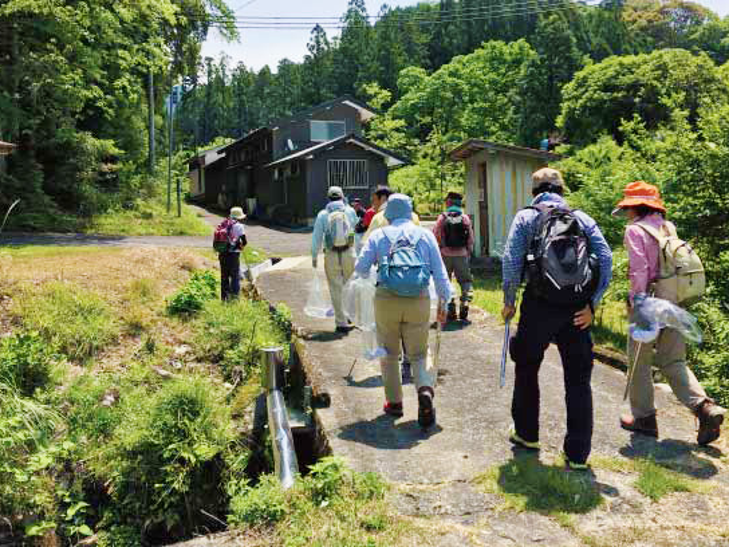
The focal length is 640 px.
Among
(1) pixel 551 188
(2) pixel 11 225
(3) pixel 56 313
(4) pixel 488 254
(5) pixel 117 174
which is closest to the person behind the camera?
(1) pixel 551 188

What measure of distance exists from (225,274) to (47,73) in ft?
46.5

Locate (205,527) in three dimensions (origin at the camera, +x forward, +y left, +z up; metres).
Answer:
(4.89, 1.21, -1.94)

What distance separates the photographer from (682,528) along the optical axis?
3.54m

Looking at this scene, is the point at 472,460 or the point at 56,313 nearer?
the point at 472,460

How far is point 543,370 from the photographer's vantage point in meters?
7.00

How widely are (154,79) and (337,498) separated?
31402mm

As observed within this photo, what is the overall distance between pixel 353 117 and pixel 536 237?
3354 cm

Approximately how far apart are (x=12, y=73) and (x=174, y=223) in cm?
757

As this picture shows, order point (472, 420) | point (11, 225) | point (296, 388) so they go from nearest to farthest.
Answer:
point (472, 420) → point (296, 388) → point (11, 225)

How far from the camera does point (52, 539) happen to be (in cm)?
499

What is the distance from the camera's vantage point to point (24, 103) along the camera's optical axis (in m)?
21.9

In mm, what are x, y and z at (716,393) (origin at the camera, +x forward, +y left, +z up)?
(5923, -3234, -1103)

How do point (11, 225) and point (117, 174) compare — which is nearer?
point (11, 225)

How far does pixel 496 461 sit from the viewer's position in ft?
14.6

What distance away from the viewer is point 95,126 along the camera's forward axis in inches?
1070

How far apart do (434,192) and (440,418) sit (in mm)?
29687

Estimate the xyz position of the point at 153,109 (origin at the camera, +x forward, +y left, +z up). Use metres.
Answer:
(31.01, 10.22, 7.95)

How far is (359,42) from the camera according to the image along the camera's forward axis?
6719 cm

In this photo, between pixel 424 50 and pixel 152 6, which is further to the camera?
pixel 424 50

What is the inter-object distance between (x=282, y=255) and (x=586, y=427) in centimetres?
1613

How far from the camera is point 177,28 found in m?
28.2

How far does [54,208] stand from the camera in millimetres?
22853
